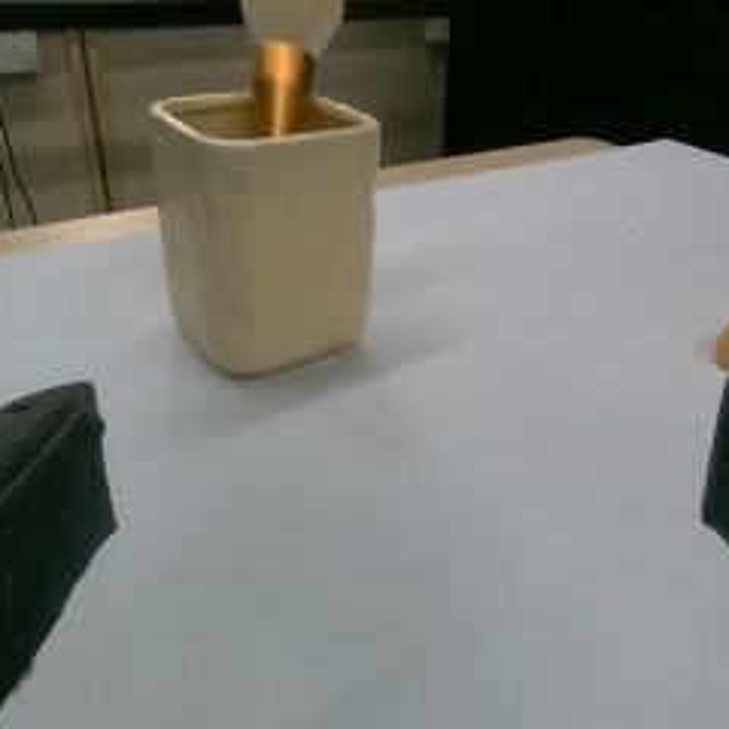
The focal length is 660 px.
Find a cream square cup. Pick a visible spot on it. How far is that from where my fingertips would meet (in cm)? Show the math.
Where the fingertips would meet: pixel (397, 408), depth ≈ 11.4 cm
Cream square cup: pixel (265, 201), depth ≈ 25.4 cm
Ahead = object depth − fingertip depth = 25.4 − 11.4 = 14.0 cm
Right of the fingertips ≈ -3.9 cm
Down from the fingertips ≈ -7.0 cm
Straight-line distance = √(ahead² + right² + down²) = √(14.0² + (-3.9)² + (-7.0)²) = 16.1 cm
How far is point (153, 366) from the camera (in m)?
0.311
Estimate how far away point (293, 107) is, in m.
0.299
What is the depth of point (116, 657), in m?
0.188
